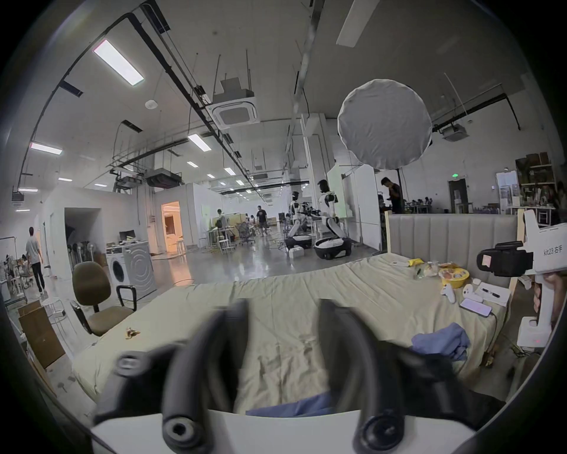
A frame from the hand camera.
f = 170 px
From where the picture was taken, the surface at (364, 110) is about 1.030 meters away.
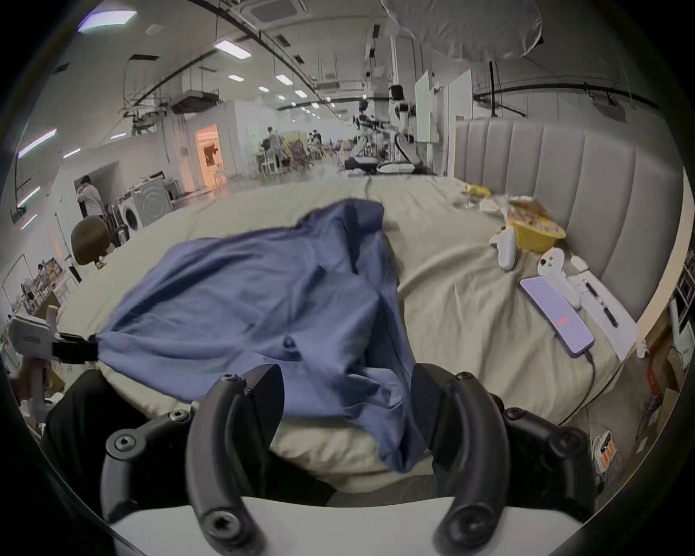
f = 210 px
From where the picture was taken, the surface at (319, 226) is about 0.402 meters away.
